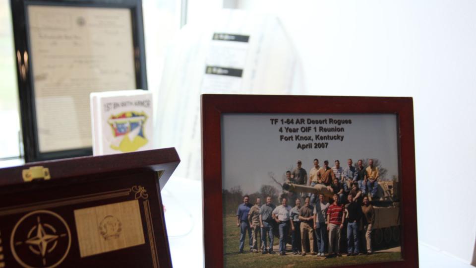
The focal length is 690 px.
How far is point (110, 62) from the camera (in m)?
1.310
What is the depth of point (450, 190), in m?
1.028
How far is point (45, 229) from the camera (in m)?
0.768
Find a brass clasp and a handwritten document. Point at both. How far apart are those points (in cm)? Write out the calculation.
Brass clasp: at (35, 173), depth ≈ 74.4 cm
Handwritten document: at (76, 67), depth ≈ 127.4 cm
Offset in the image plane ≈ 18.3 cm
Depth offset = 127.4 - 74.4 = 53.0 cm
Total distance = sqrt(offset in the image plane^2 + depth offset^2) = sqrt(18.3^2 + 53.0^2) = 56.1 cm
